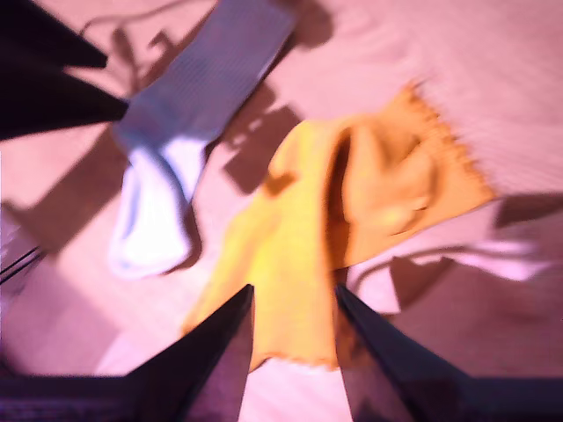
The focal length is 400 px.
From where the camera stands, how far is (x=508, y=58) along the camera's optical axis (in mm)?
239

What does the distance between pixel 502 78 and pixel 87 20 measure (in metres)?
0.34

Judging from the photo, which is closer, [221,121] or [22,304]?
[221,121]

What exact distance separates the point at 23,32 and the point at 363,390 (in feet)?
0.67

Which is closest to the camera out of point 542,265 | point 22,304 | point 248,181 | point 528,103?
point 542,265

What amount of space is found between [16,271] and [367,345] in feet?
1.16

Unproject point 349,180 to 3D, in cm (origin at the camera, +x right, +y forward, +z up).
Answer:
(3.6, 23.3, 1.9)

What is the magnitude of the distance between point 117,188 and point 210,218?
8.8 cm

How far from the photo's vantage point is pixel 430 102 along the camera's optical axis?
24.9cm

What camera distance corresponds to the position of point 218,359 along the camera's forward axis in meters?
0.09

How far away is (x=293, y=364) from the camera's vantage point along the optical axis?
253 millimetres

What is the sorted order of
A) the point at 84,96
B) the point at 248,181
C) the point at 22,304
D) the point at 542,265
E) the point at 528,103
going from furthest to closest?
the point at 22,304 > the point at 248,181 > the point at 528,103 > the point at 542,265 > the point at 84,96

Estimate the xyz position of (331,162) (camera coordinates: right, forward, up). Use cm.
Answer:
(2.6, 23.5, 3.0)

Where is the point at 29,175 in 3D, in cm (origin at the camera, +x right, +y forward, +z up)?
(-22.5, 34.8, 3.3)

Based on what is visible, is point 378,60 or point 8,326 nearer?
point 378,60

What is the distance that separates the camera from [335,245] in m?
0.25

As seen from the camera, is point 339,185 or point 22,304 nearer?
point 339,185

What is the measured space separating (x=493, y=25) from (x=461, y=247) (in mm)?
137

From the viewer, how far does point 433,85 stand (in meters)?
0.25

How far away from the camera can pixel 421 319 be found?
0.23 m

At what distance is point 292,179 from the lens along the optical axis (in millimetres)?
247

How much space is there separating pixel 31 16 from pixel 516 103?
256 mm

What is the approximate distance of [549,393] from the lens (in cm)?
5.4
